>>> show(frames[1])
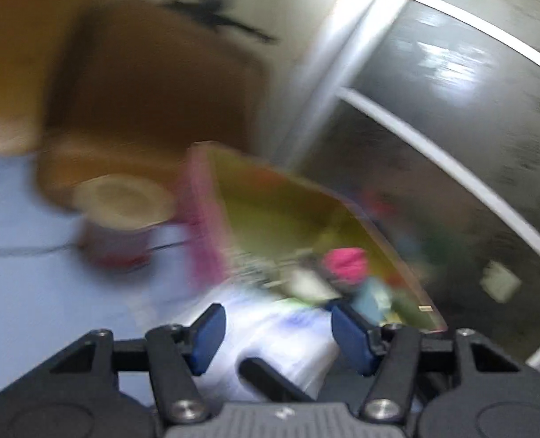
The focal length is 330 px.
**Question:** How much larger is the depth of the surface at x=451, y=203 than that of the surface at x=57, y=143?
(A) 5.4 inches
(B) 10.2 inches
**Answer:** A

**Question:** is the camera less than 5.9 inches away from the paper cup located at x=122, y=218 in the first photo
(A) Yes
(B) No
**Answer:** B

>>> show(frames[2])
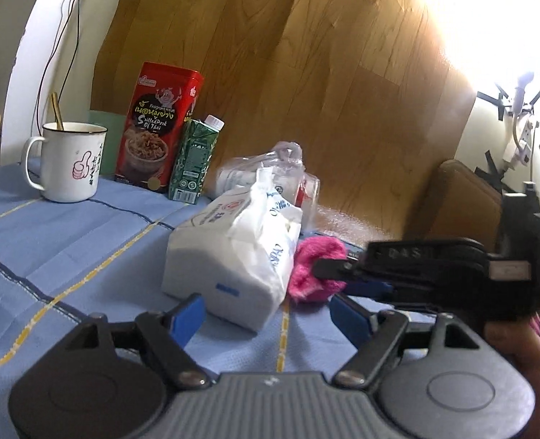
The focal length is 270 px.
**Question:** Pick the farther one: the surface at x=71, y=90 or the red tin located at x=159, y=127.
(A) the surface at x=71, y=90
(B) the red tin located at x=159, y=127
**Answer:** A

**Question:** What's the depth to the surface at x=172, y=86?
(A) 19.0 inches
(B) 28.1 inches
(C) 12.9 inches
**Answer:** C

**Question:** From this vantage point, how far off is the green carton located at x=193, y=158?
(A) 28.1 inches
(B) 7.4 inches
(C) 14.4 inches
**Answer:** C

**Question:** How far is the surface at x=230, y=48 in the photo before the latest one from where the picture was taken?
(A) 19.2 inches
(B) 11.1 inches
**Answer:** A

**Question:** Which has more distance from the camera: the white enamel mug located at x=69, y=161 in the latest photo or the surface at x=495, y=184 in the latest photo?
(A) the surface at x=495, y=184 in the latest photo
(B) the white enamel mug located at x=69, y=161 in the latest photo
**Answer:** A

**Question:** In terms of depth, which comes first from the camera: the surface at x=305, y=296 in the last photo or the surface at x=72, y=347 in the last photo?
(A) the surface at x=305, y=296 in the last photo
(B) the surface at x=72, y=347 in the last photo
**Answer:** B

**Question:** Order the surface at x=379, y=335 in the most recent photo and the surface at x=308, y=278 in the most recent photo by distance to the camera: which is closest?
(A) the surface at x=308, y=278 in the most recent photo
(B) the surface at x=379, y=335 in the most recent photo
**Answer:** B

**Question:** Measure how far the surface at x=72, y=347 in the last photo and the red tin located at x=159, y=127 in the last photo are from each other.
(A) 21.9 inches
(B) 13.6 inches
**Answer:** B

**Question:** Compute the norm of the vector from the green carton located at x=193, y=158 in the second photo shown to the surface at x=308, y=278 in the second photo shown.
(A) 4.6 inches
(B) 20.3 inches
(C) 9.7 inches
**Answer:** C

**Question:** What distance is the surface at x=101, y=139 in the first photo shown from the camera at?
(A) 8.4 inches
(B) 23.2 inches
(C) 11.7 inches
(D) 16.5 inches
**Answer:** D

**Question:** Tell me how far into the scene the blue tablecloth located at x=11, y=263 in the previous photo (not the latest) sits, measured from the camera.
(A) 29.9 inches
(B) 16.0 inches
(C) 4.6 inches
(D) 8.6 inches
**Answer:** D

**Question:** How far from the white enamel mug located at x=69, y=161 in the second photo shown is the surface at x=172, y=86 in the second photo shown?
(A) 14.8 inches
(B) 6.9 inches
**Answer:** B

